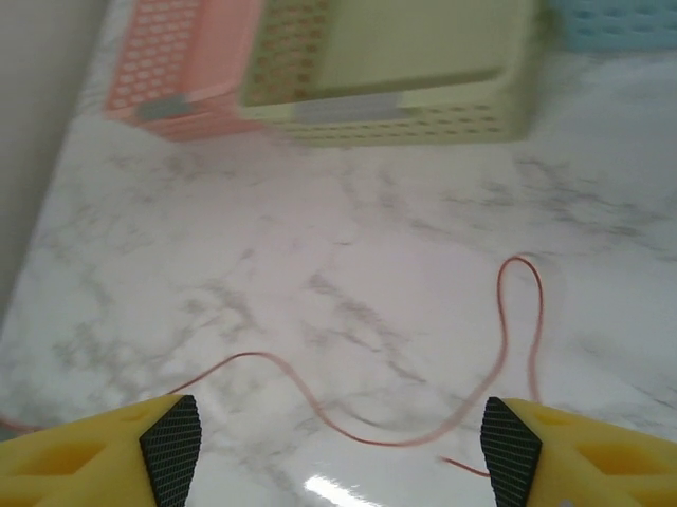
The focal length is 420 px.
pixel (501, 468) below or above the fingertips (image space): below
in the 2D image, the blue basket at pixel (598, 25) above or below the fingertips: above
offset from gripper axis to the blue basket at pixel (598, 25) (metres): 0.150 to the right, 0.089 up
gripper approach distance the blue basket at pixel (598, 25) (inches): 8.3
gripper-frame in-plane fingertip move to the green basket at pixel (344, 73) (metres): 0.002 to the right, 0.058 up
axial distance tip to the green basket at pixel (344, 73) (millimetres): 345
